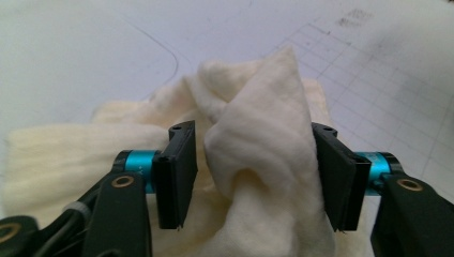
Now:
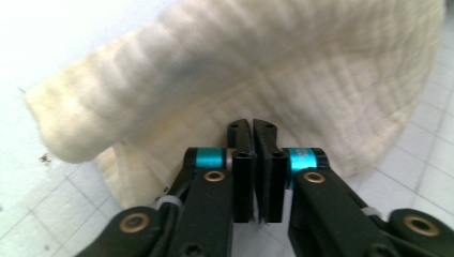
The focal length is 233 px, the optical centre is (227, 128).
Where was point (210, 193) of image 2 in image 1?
on the gripper
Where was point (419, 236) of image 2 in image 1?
on the gripper
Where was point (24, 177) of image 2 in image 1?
out of view
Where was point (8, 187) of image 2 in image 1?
out of view
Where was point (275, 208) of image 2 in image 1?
on the gripper
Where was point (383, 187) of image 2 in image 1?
out of view
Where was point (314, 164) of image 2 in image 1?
on the gripper
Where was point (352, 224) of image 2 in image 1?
on the gripper
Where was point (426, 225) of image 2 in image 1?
on the gripper
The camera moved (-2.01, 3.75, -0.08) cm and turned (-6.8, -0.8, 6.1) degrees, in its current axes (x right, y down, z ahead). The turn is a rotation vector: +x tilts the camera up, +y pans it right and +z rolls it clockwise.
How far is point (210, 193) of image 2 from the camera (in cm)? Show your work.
Same point in image 1: it moves with the camera, so can't triangulate
Depth ≈ 6.3 cm
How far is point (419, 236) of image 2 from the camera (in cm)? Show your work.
Same point in image 1: it moves with the camera, so can't triangulate
Depth ≈ 5.2 cm
